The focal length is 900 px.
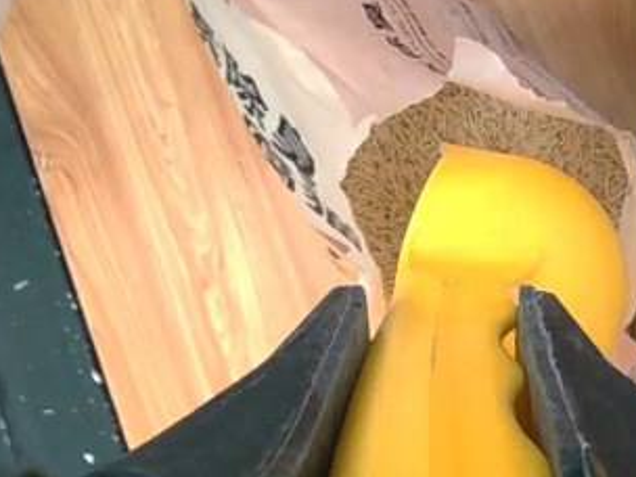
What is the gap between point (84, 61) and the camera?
0.539m

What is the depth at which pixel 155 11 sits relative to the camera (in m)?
0.527

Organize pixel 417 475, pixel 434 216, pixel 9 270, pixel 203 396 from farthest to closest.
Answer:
pixel 9 270 → pixel 203 396 → pixel 434 216 → pixel 417 475

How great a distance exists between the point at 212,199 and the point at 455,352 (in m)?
0.392

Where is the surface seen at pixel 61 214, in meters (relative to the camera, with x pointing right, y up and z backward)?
(-0.144, 0.014, -0.536)

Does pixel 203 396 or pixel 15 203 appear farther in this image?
pixel 15 203

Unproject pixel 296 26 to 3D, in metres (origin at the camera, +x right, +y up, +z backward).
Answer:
(-0.004, 0.048, -0.204)

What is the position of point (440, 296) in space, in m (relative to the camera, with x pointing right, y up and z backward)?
(0.021, -0.010, -0.148)

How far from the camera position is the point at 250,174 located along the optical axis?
0.499 meters

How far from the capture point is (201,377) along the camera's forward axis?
1.644 feet

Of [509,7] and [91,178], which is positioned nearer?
[509,7]

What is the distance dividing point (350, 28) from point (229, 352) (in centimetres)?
30.7

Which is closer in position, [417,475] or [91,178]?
[417,475]

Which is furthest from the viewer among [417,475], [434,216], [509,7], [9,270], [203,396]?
[9,270]

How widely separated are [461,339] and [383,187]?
11.3cm

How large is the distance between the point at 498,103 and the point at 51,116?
1.203 ft

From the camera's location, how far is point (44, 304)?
53.3cm

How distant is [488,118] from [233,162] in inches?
11.25

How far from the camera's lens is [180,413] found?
0.502 m

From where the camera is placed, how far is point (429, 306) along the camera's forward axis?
14.4 centimetres

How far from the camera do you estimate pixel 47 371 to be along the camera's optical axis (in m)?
0.528

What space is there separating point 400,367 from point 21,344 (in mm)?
452

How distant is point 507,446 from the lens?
0.320ft
